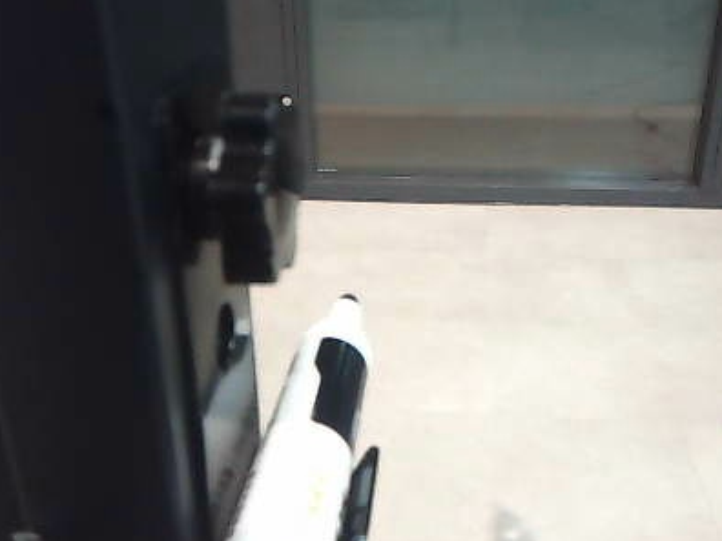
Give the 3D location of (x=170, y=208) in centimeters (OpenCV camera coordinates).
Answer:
(-2.0, -0.6, 8.6)

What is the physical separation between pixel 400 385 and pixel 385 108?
2.868ft

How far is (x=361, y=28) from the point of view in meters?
2.032

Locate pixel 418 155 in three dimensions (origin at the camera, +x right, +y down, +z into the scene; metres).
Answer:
(0.152, -0.304, 2.183)

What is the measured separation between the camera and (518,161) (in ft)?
7.116

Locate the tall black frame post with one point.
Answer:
[26, 206]

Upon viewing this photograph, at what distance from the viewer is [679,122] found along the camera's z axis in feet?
6.866

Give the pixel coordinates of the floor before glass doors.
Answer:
[520,308]

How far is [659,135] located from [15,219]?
86.88 inches

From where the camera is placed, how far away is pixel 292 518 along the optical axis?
0.110 meters

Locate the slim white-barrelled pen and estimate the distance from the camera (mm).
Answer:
[290, 509], 111 mm

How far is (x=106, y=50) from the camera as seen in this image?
7.2cm

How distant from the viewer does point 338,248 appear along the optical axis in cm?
200.5

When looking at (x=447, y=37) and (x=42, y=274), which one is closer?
(x=42, y=274)

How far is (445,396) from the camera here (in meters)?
1.490

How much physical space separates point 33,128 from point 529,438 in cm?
137.6

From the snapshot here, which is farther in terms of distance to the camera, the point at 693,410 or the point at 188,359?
the point at 693,410

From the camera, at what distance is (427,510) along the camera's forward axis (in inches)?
49.03

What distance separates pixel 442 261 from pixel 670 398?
628 millimetres

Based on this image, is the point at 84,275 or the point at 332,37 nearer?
the point at 84,275
